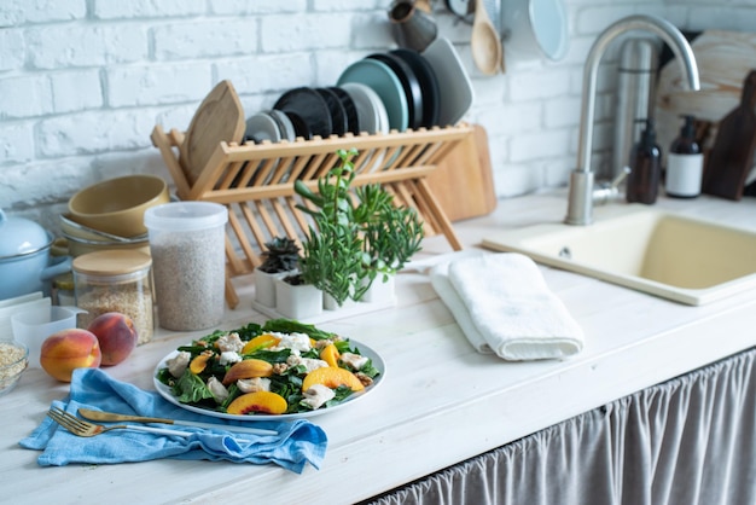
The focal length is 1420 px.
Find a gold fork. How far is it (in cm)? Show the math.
Position in the image: (99, 428)
Opposite edges: (47, 414), (190, 435)
Apparent size = sqrt((190 - 47)^2 + (435 - 414)^2) = 145 px
Physical size ≈ 15.6 cm
Distance from the camera = focal length * physical size / apparent size = 1420 * 15.6 / 145 = 152.8 cm
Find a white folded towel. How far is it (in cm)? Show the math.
Position in the image: (507, 307)
Opposite edges: (436, 266), (581, 349)
Apparent size = sqrt((581 - 436)^2 + (349 - 266)^2) = 167 px
Physical size ≈ 21.7 cm
Distance from the camera = focal length * physical size / apparent size = 1420 * 21.7 / 167 = 184.5 cm
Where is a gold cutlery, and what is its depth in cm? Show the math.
Position in the image: (166, 421)
Opposite edges: (79, 413), (277, 433)
Apparent size = sqrt((277 - 79)^2 + (433 - 413)^2) = 199 px
Physical size ≈ 21.9 cm
Distance from the camera = focal length * physical size / apparent size = 1420 * 21.9 / 199 = 156.3 cm
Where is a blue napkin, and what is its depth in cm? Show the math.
Position in the image: (162, 446)
Opposite edges: (44, 422), (324, 448)
Apparent size = sqrt((324 - 44)^2 + (448 - 422)^2) = 281 px
Physical size ≈ 29.9 cm
Distance from the camera = focal length * physical size / apparent size = 1420 * 29.9 / 281 = 151.1 cm
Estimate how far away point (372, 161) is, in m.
2.087
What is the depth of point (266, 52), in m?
2.169
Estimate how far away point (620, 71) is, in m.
2.706
